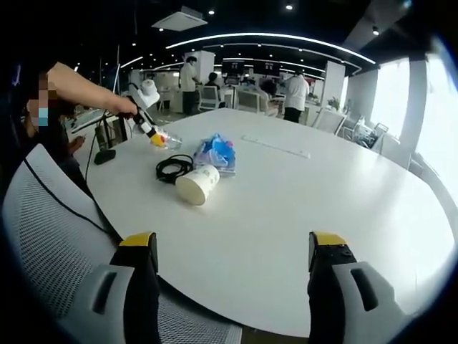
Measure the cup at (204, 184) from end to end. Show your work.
Physical size ≈ 9.8 cm
Edges: (180, 196), (219, 177)
Size in pixels = √((219 - 180)² + (196 - 177)²) = 43 px
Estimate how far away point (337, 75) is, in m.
3.507
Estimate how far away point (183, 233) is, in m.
0.249
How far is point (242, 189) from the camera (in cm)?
36.9
